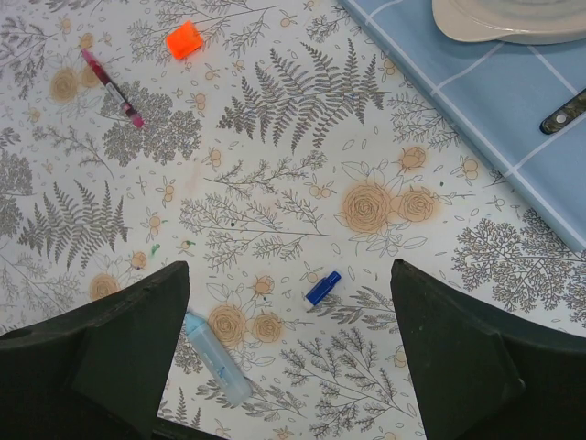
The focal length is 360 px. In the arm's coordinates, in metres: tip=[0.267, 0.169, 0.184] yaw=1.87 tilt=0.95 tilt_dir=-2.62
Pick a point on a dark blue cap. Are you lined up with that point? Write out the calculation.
Dark blue cap: pixel (322, 287)
Going straight down, the gripper lands at: (350, 255)
Offset right in the image ≈ -0.022 m
Offset up in the image ≈ -0.027 m
Image right, in the arm's axes = (cos(yaw), sin(yaw)) = (cos(1.87), sin(1.87)) = (-0.295, 0.956)
Image up, in the arm's axes = (-sin(yaw), cos(yaw)) = (-0.956, -0.295)
Move = offset right * image right + offset up * image up = -0.022 * (-0.295, 0.956) + (-0.027) * (-0.956, -0.295) = (0.032, -0.013) m
Goal = tip + move = (0.267, 0.169) + (0.032, -0.013) = (0.299, 0.156) m
Distance to move = sqrt(0.032^2 + (-0.013)^2) = 0.035 m
Lined up (within 0.02 m)? 0.035 >= 0.02, so no
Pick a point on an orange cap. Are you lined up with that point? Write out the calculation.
Orange cap: pixel (184, 39)
Going straight down, the gripper lands at: (350, 255)
Offset right in the image ≈ -0.157 m
Offset up in the image ≈ 0.207 m
Image right, in the arm's axes = (cos(yaw), sin(yaw)) = (cos(1.87), sin(1.87)) = (-0.295, 0.956)
Image up, in the arm's axes = (-sin(yaw), cos(yaw)) = (-0.956, -0.295)
Move = offset right * image right + offset up * image up = -0.157 * (-0.295, 0.956) + 0.207 * (-0.956, -0.295) = (-0.152, -0.211) m
Goal = tip + move = (0.267, 0.169) + (-0.152, -0.211) = (0.115, -0.042) m
Distance to move = sqrt((-0.152)^2 + (-0.211)^2) = 0.260 m
Lined up (within 0.02 m)? 0.260 >= 0.02, so no
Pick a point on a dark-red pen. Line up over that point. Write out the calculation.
Dark-red pen: pixel (112, 88)
Going straight down, the gripper lands at: (350, 255)
Offset right in the image ≈ -0.246 m
Offset up in the image ≈ 0.171 m
Image right, in the arm's axes = (cos(yaw), sin(yaw)) = (cos(1.87), sin(1.87)) = (-0.295, 0.956)
Image up, in the arm's axes = (-sin(yaw), cos(yaw)) = (-0.956, -0.295)
Move = offset right * image right + offset up * image up = -0.246 * (-0.295, 0.956) + 0.171 * (-0.956, -0.295) = (-0.091, -0.286) m
Goal = tip + move = (0.267, 0.169) + (-0.091, -0.286) = (0.176, -0.117) m
Distance to move = sqrt((-0.091)^2 + (-0.286)^2) = 0.300 m
Lined up already (within 0.02 m)? 0.300 >= 0.02, so no
